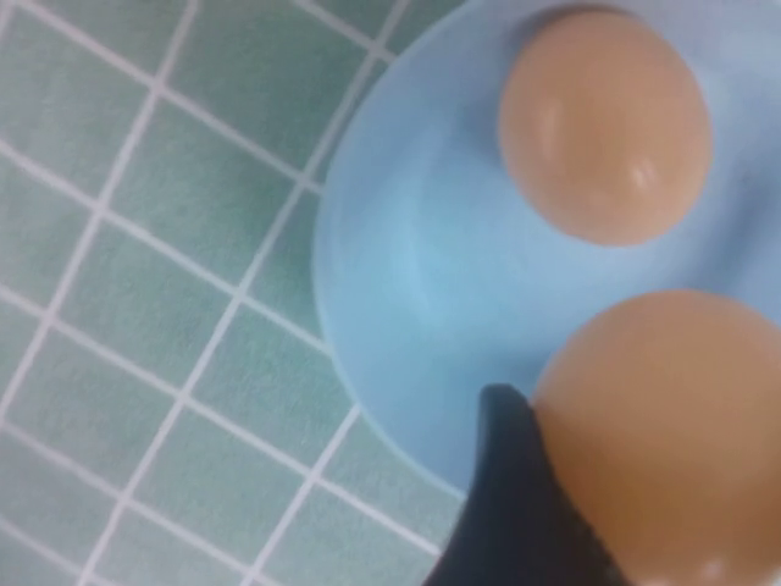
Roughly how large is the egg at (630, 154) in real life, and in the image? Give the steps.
True size ~ 4.9 cm
Endpoints: (525, 49), (687, 211)
Size in the image = sqrt((687 - 525)**2 + (211 - 49)**2) = 229 px
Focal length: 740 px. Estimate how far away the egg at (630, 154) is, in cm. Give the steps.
Distance = focal length * true size / size in the image = 740 * 4.9 / 229 = 15.8 cm
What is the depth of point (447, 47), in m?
0.156
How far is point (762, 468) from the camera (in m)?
0.100
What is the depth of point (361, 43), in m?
0.198
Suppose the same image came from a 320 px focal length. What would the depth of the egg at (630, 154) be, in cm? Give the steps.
Distance = focal length * true size / size in the image = 320 * 4.9 / 229 = 6.8 cm
